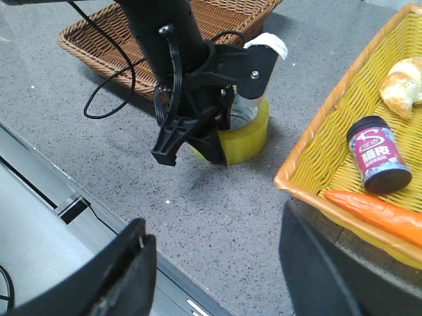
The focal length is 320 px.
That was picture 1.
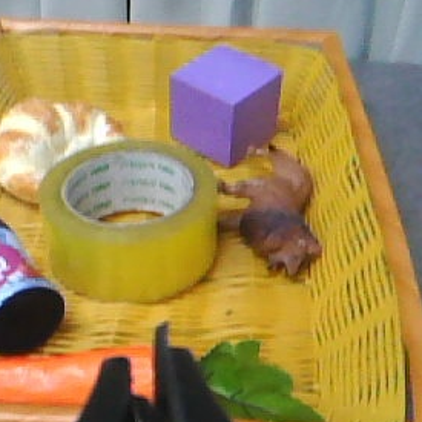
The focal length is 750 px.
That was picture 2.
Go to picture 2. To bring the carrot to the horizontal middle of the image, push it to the right.
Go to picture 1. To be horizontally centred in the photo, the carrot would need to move left.
